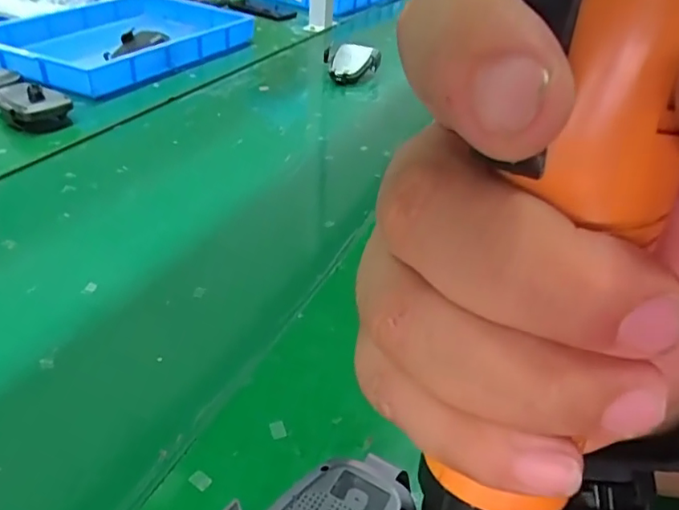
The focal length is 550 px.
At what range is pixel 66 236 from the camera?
516 mm

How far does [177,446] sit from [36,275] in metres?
0.224

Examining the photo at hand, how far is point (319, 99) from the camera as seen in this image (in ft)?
2.778

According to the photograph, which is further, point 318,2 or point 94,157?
point 318,2

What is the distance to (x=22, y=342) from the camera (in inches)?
16.28

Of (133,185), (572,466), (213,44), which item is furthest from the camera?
(213,44)

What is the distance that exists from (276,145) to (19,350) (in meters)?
0.394

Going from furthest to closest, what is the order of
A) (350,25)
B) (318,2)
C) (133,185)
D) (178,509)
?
1. (350,25)
2. (318,2)
3. (133,185)
4. (178,509)

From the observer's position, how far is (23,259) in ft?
1.596

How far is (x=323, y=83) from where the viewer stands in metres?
0.895

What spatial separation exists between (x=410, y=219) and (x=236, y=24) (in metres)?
0.952

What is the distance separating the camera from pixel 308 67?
3.044 ft

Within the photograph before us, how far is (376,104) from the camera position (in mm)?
831

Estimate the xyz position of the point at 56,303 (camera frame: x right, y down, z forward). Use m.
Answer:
(-0.230, 0.039, 0.448)

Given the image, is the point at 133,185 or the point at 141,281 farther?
the point at 133,185

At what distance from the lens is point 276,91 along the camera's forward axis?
0.848 m

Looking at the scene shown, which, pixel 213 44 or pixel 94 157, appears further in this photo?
pixel 213 44

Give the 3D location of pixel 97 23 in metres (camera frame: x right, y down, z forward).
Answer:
(-0.434, -0.415, 0.980)

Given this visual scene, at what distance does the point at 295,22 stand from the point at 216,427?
0.978 meters

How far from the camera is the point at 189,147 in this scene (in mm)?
684

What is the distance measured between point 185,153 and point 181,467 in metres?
0.433

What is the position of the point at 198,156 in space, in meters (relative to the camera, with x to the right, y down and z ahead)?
(-0.171, -0.120, 0.667)

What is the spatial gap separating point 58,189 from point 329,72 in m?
0.474
